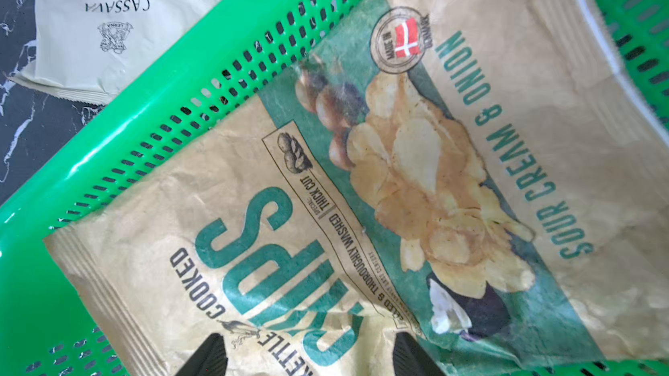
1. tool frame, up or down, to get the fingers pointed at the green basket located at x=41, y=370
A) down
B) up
A) down
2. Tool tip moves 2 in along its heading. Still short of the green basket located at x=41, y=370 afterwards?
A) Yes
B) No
B) No
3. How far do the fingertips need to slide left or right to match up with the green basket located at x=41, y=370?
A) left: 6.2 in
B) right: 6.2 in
A) left: 6.2 in
